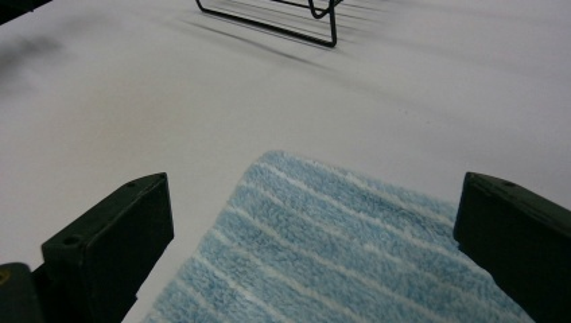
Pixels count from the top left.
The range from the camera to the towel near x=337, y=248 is 14.5 cm.
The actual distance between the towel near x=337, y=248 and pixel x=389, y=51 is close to 16.7 cm.
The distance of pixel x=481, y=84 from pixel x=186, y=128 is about 21.0 cm.
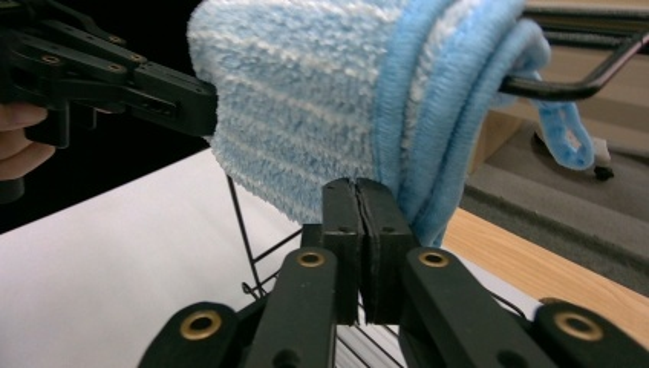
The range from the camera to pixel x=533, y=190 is 140.3 cm.
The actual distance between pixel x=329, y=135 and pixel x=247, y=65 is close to 5.0 cm.
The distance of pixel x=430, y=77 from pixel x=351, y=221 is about 5.6 cm.
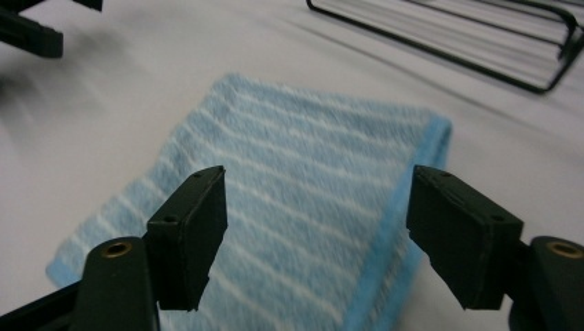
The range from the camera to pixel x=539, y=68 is 18.8 cm.
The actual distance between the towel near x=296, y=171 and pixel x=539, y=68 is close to 16.7 cm.
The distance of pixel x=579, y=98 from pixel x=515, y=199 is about 8.2 cm.
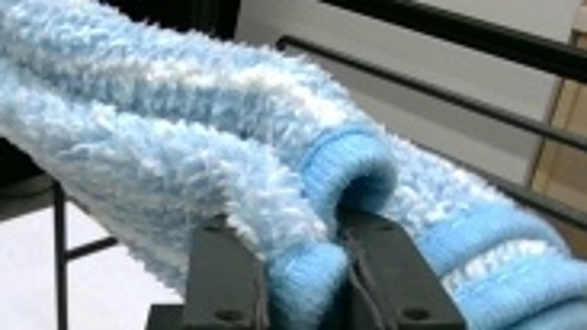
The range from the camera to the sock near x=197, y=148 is 11.5 cm.
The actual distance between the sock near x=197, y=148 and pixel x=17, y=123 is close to 5.3 cm.
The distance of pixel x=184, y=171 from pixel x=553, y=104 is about 138.7 cm.
